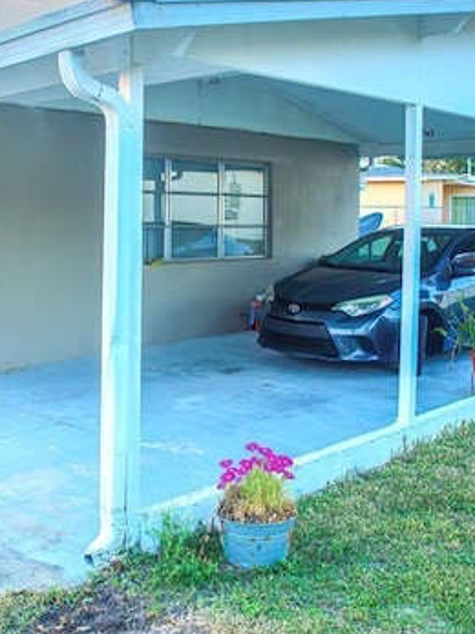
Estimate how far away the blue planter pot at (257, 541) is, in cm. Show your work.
Edge pixels: (220, 537), (291, 536)
True size ≈ 30.4 cm
Apparent size = √((291 - 220)² + (537 - 536)²) = 71 px
Focal length ≈ 750 px
Depth = focal length × true size / apparent size = 750 × 30.4 / 71 = 321.1 cm
